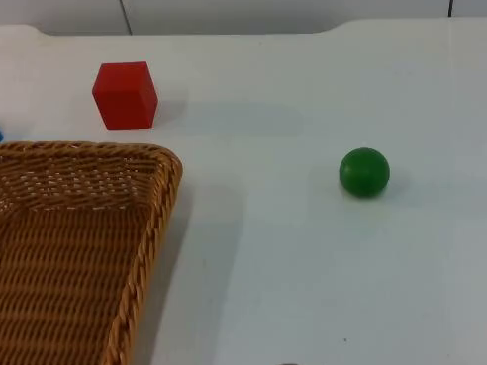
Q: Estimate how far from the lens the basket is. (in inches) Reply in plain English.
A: In camera coordinates, the basket has a depth of 18.1 inches.
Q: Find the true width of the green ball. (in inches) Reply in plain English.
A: Width-wise, the green ball comes in at 1.7 inches.
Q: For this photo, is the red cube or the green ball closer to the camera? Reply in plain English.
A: Out of the red cube and the green ball, closest to the camera is the green ball.
